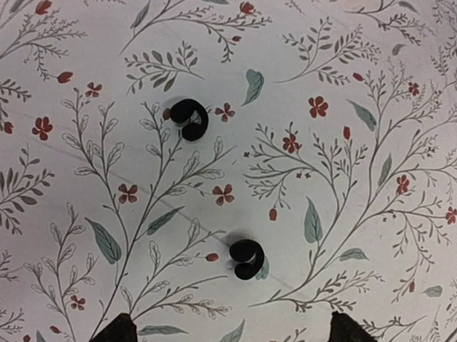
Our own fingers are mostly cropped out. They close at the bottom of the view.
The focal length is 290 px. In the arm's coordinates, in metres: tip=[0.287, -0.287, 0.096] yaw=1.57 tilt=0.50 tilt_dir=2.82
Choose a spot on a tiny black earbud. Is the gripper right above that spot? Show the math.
Tiny black earbud: at (187, 113)
Spot straight below the gripper: (209, 265)
Error right in the picture ~ -0.013 m
Error up in the picture ~ 0.098 m
Picture right, in the arm's axes = (cos(yaw), sin(yaw)) = (cos(1.57), sin(1.57)) = (0.001, 1.000)
Picture up, in the arm's axes = (-sin(yaw), cos(yaw)) = (-1.000, 0.001)
Move = error right * picture right + error up * picture up = -0.013 * (0.001, 1.000) + 0.098 * (-1.000, 0.001) = (-0.098, -0.013) m
Goal = tip + move = (0.287, -0.287) + (-0.098, -0.013) = (0.189, -0.300) m
Distance to move = sqrt((-0.098)**2 + (-0.013)**2) = 0.099 m
Lined up (within 0.02 m)? 0.099 >= 0.02, so no
